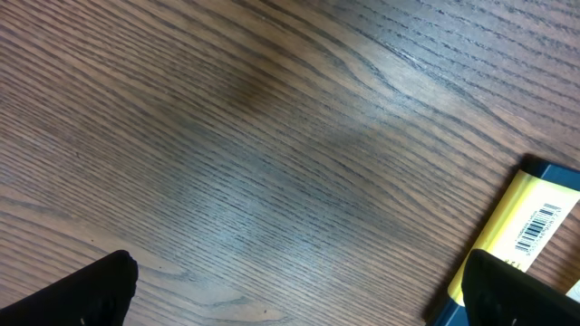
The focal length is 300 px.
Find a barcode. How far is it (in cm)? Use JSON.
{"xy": [528, 239], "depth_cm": 13.7}
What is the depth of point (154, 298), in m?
0.193
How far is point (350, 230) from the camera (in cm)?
16.1
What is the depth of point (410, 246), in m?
0.161
